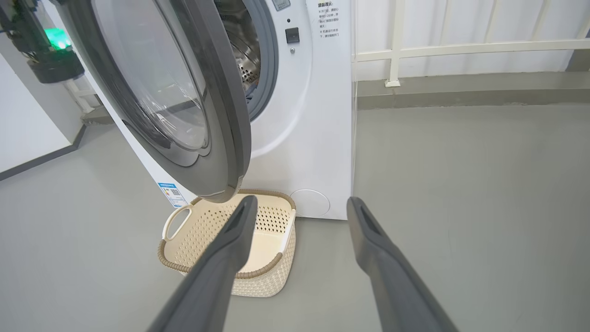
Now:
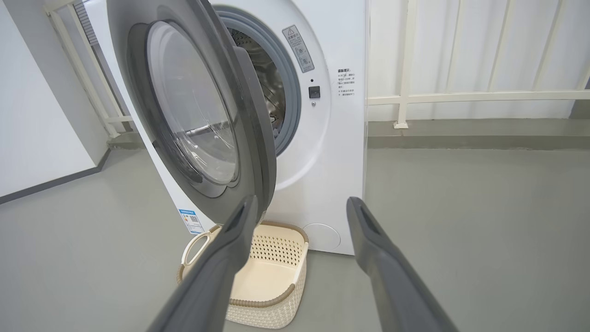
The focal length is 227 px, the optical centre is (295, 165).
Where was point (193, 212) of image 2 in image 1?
[174, 185]
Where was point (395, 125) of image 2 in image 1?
[387, 83]
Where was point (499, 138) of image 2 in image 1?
[494, 93]
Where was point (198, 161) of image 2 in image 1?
[165, 124]
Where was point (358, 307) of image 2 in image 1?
[349, 271]
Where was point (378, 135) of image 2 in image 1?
[368, 95]
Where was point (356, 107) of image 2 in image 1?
[342, 51]
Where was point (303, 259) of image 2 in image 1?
[290, 227]
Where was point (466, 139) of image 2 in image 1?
[460, 95]
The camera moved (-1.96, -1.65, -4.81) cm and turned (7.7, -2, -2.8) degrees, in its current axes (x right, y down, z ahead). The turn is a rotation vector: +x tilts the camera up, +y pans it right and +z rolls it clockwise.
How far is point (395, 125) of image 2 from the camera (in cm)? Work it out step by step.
Same point in image 1: (387, 83)
Lens distortion: small
Without the rotation = (387, 83) rotated by (-7.7, 2, 2.8) degrees = (396, 120)
Shift in y = 120 - 125 = -5 px, too small to triangulate
Depth by eye ≈ 113.2 cm
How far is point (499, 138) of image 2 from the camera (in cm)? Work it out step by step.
Same point in image 1: (494, 93)
Lens distortion: too large to triangulate
Depth by eye ≈ 99.1 cm
